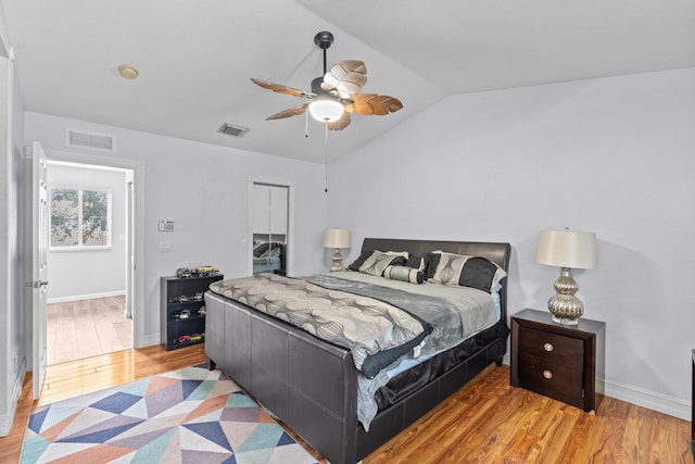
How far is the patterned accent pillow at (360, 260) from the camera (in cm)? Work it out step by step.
Edges: (351, 270), (372, 250)
True size ≈ 39.6 cm
Size in the image = √((372 - 351)² + (270 - 250)²) = 29 px
Focal length ≈ 340 px
Depth = focal length · true size / size in the image = 340 · 39.6 / 29 = 464.3 cm
